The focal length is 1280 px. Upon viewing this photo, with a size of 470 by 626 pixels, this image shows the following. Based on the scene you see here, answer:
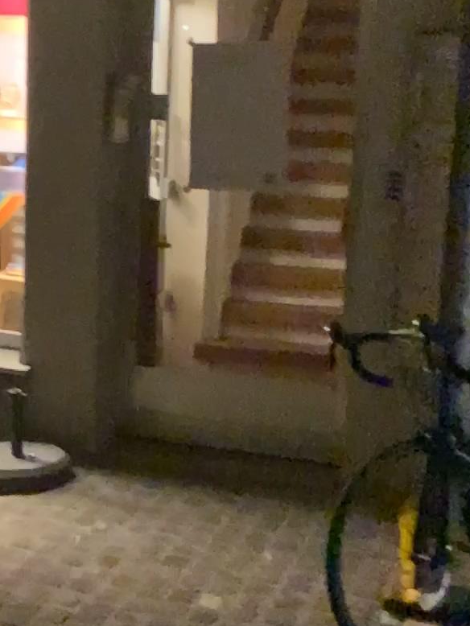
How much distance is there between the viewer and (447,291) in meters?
4.54

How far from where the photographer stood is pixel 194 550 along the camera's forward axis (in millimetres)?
4398

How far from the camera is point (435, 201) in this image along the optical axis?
4.64 metres

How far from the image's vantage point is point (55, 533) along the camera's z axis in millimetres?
4516

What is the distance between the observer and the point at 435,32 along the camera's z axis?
4.59 meters

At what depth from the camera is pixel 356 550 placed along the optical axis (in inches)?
172

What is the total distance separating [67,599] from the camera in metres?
4.00
